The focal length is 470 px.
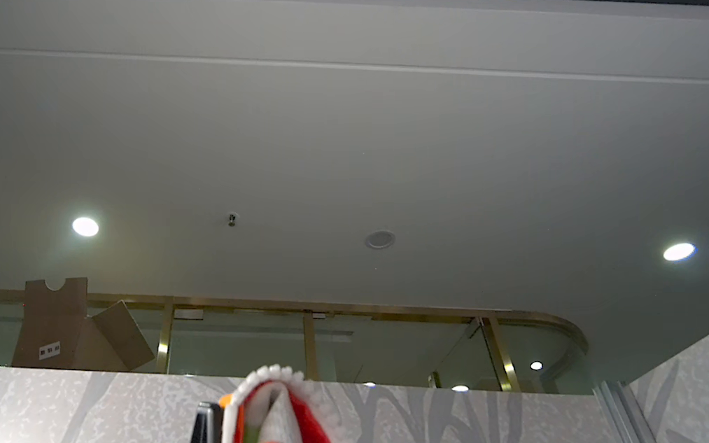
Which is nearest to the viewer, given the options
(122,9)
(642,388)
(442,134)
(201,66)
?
(642,388)

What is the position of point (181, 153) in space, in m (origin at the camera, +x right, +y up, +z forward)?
(-0.685, 0.249, 1.752)

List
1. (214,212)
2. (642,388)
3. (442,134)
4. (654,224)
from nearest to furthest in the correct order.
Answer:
1. (642,388)
2. (442,134)
3. (214,212)
4. (654,224)

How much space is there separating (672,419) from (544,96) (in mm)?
1291

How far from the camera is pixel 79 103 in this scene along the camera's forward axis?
4.942 feet

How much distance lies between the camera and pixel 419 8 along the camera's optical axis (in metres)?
1.494

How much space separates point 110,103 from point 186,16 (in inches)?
17.34

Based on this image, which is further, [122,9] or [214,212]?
[214,212]

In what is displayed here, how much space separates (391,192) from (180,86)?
0.983 meters

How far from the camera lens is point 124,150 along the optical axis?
1.698m

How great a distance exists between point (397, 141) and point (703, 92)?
1.010 meters

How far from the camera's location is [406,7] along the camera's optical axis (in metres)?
1.483

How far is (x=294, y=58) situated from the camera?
5.038 ft

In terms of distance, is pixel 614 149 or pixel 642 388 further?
pixel 614 149

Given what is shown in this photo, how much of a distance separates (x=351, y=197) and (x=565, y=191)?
2.919ft

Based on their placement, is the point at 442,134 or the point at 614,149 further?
the point at 614,149

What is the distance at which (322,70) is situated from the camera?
1.584 metres

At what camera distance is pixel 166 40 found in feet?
4.589

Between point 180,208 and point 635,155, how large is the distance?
6.007 ft

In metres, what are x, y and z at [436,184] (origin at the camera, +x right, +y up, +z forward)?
(0.310, 0.146, 2.095)

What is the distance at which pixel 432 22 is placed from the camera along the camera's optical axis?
5.034 ft

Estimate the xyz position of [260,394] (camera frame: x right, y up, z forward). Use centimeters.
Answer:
(-2.8, -4.6, 13.3)

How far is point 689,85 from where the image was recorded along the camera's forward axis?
6.212 ft
